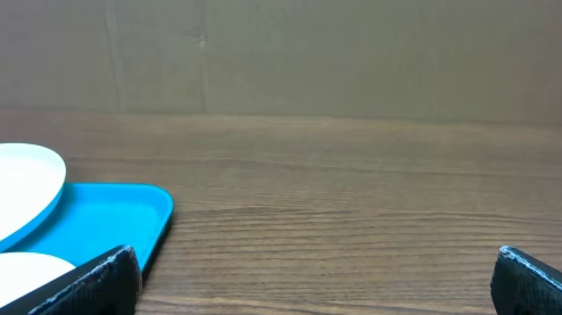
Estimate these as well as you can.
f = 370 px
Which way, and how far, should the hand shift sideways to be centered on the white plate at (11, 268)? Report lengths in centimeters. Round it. left: 24
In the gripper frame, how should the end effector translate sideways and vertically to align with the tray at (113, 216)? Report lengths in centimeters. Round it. left: 21 / down: 17
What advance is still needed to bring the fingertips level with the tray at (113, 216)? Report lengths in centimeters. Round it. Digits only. 24
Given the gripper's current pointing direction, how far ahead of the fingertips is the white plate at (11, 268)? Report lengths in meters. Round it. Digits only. 0.15
